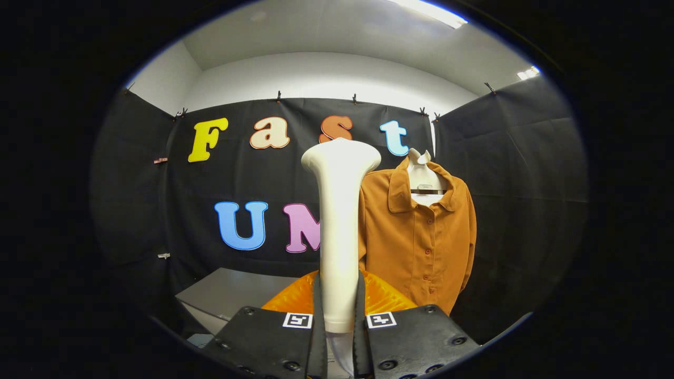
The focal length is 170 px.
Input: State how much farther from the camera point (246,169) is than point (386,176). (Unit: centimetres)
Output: approximately 39.9 centimetres
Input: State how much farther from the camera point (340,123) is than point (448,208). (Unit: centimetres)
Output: approximately 54.9 centimetres
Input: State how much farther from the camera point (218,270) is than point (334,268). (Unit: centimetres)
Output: approximately 37.3 centimetres
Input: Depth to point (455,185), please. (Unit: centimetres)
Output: approximately 43.7 centimetres
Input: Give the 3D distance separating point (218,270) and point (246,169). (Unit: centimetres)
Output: approximately 61.1 centimetres
